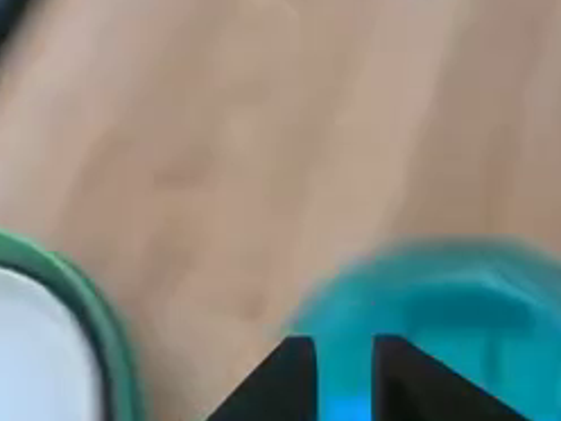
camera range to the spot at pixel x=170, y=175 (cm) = 42.9
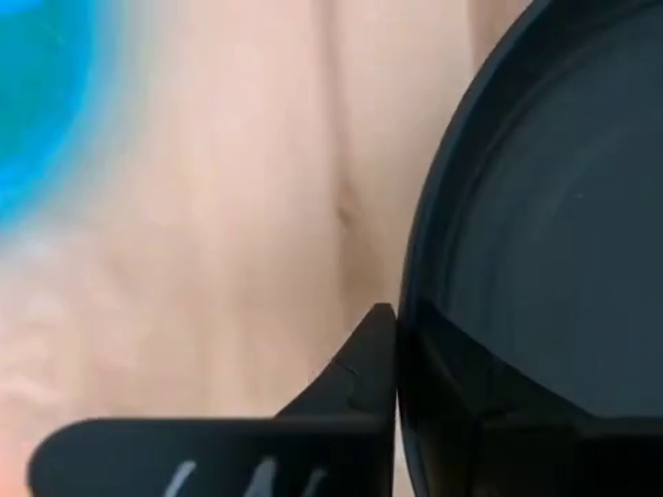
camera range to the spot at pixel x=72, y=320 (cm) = 16.0
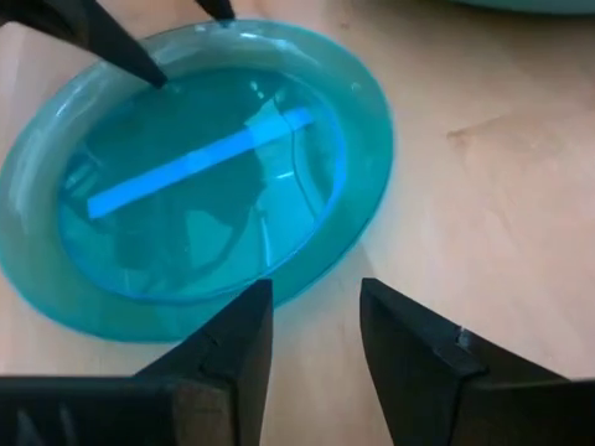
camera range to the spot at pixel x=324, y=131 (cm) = 16.2
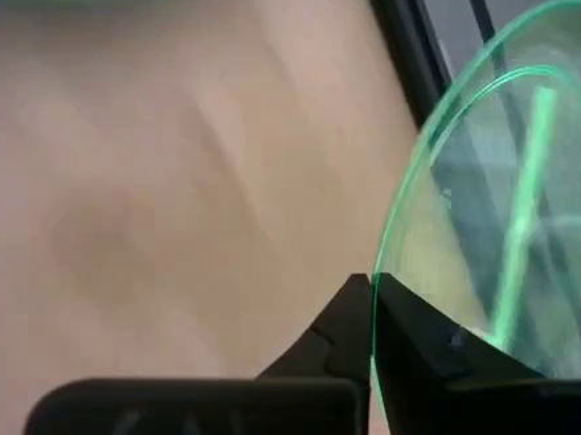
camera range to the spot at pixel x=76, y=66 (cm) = 16.6
